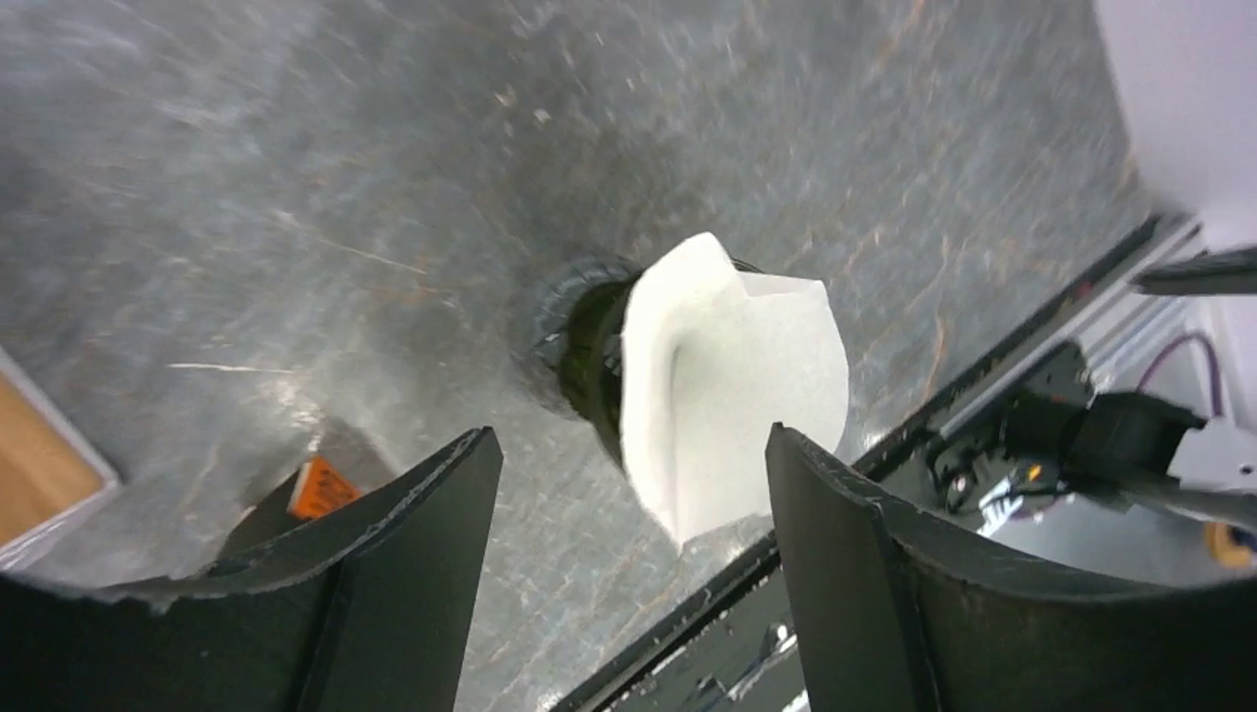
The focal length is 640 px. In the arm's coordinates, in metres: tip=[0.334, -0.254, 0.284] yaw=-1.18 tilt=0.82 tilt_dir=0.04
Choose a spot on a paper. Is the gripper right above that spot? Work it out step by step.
Paper: pixel (735, 355)
Going straight down, the gripper lands at: (482, 337)
Error right in the picture ~ 0.071 m
Error up in the picture ~ 0.007 m, after correcting for the viewing angle (in raw pixels, the point is below the landing spot)
Picture right, in the arm's axes = (cos(yaw), sin(yaw)) = (cos(-1.18), sin(-1.18)) = (0.381, -0.925)
Picture up, in the arm's axes = (-sin(yaw), cos(yaw)) = (0.925, 0.381)
Move = error right * picture right + error up * picture up = 0.071 * (0.381, -0.925) + 0.007 * (0.925, 0.381) = (0.034, -0.063) m
New position = tip + move = (0.334, -0.254) + (0.034, -0.063) = (0.368, -0.317) m
Distance to move = sqrt(0.034**2 + (-0.063)**2) = 0.072 m
Lined up (within 0.02 m)? 0.072 >= 0.02, so no
